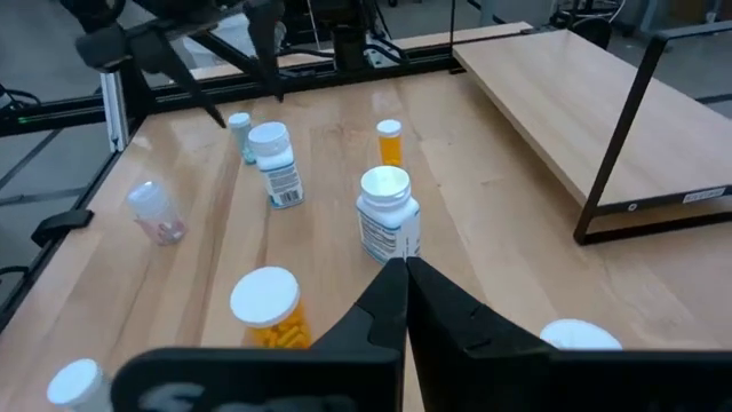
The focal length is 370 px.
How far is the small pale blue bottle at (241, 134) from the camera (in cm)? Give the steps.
Real size ≈ 6.6 cm
Edge pixels: (238, 112), (245, 163)
Size in pixels = sqrt((245 - 238)^2 + (163 - 112)^2) = 51 px
Distance = focal length * real size / size in pixels = 370 * 6.6 / 51 = 47.9 cm
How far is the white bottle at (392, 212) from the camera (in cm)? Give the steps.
Real size ≈ 5.1 cm
Edge pixels: (359, 217), (419, 209)
Size in pixels = sqrt((419 - 359)^2 + (217 - 209)^2) = 61 px
Distance = focal length * real size / size in pixels = 370 * 5.1 / 61 = 30.9 cm
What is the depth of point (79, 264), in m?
0.374
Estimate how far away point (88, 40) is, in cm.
25.7
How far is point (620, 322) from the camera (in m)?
0.274
